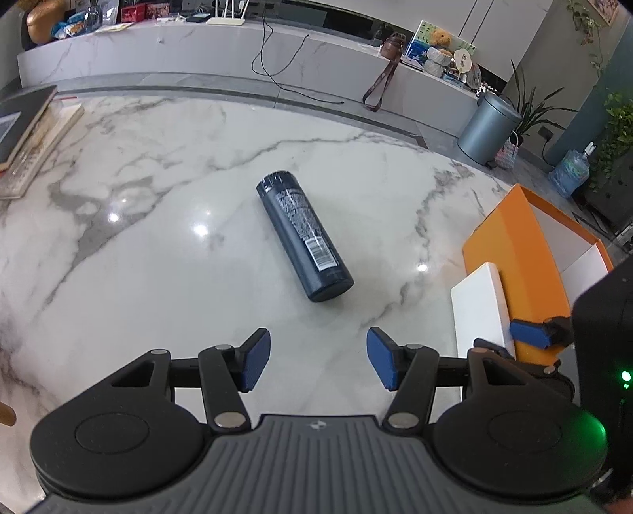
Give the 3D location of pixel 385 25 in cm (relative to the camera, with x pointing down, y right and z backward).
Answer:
(-137.1, 39.1, -126.0)

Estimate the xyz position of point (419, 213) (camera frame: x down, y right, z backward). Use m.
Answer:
(-0.062, 0.128, -0.351)

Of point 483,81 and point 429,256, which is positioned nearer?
point 429,256

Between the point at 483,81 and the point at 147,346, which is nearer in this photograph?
the point at 147,346

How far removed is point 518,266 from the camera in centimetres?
22.9

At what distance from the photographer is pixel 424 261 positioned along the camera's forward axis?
0.306m

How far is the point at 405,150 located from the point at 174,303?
40.3 cm

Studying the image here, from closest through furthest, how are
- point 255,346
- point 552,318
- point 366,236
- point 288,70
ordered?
point 255,346, point 552,318, point 366,236, point 288,70

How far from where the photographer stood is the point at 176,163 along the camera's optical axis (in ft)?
0.971

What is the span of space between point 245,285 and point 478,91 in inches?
73.91

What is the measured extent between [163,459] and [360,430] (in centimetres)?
4.0

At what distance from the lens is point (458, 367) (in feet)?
0.281

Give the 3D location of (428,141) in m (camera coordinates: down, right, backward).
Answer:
(-0.646, 0.588, -1.396)

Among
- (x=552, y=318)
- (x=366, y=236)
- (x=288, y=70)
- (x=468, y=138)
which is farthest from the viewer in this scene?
(x=468, y=138)

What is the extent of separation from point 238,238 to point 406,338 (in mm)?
175

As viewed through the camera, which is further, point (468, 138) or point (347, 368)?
point (468, 138)

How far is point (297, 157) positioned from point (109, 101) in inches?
13.70

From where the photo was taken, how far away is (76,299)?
0.184 meters

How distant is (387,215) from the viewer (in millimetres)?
332

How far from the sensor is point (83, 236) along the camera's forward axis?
0.216 m

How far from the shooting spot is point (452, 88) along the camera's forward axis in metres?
1.310

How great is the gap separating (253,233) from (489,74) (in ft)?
6.596

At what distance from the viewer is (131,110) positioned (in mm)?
338
